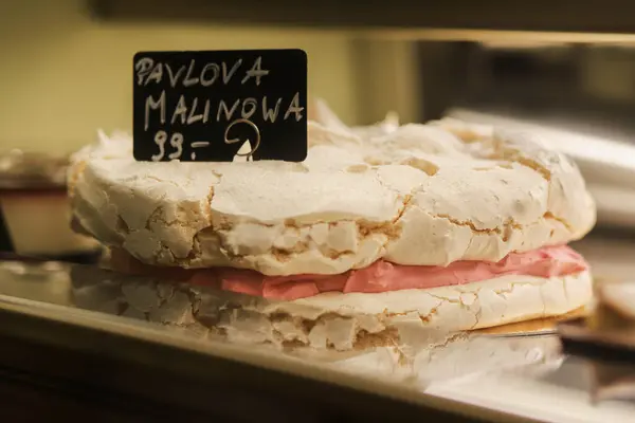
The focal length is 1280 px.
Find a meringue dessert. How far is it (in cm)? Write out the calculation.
Position in the image: (357, 228)
Endpoints: (73, 212), (581, 237)
Apparent size = √((581 − 73)² + (237 − 212)²) = 509 px
True size ≈ 23.6 cm
Depth = focal length × true size / apparent size = 1280 × 23.6 / 509 = 59.3 cm
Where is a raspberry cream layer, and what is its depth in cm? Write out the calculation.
Position in the image: (377, 274)
Endpoints: (116, 268), (586, 264)
Apparent size = √((586 − 116)² + (268 − 264)²) = 470 px
True size ≈ 21.7 cm
Depth = focal length × true size / apparent size = 1280 × 21.7 / 470 = 59.1 cm
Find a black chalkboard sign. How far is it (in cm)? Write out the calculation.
Position in the image: (220, 105)
Endpoints: (133, 107), (305, 103)
Apparent size = √((305 − 133)² + (107 − 103)²) = 172 px
True size ≈ 8.2 cm
Depth = focal length × true size / apparent size = 1280 × 8.2 / 172 = 61.0 cm
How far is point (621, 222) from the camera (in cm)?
80.7
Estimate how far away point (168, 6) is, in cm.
79.5
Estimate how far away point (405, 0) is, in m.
0.62
